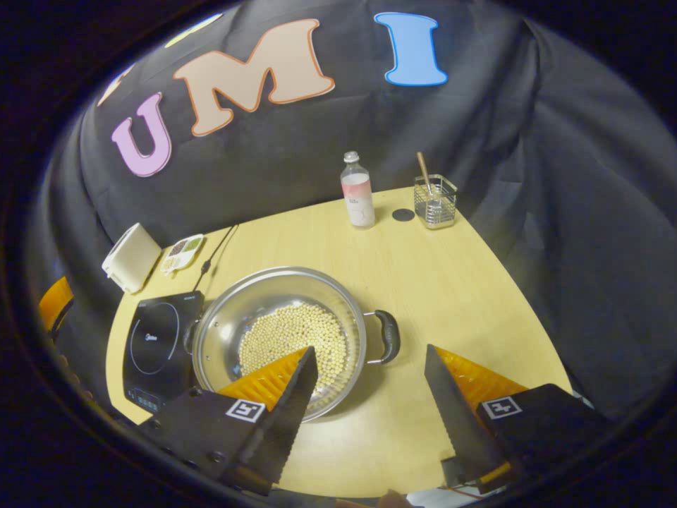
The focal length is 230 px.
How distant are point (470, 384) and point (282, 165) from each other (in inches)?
24.71

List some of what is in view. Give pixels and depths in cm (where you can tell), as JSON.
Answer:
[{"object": "steel pot", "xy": [228, 317], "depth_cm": 34.5}, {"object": "wooden table", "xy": [460, 297], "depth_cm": 33.7}, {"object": "black induction cooktop", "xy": [154, 338]}, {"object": "stick", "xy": [424, 169], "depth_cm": 47.8}, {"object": "small bottle", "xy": [357, 199], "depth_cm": 47.3}]

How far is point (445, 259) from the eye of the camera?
0.407 m

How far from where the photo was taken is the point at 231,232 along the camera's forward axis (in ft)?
2.147

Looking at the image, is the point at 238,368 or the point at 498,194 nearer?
the point at 238,368

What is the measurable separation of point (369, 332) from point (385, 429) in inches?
6.82

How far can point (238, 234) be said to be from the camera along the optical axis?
63.7 centimetres

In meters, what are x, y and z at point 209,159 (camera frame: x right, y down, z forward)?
(-0.365, -0.291, 0.497)

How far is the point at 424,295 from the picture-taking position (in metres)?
0.360

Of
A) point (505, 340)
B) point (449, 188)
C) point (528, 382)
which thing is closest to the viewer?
point (528, 382)

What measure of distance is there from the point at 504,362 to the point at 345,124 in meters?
0.645

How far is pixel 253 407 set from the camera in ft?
0.221

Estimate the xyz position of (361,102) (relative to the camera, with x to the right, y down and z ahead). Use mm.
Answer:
(38, -417, 434)

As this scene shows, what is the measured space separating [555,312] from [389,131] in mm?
943

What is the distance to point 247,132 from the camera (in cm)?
46.4

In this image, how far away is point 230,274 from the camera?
50.6cm

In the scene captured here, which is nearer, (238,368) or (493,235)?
(238,368)

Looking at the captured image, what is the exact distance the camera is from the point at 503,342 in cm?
25.3
